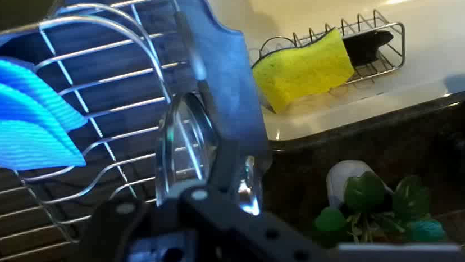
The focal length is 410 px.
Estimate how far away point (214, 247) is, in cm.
10.1
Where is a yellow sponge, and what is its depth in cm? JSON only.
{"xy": [298, 72], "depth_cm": 51.1}
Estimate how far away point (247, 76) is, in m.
0.404
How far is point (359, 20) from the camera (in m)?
0.603
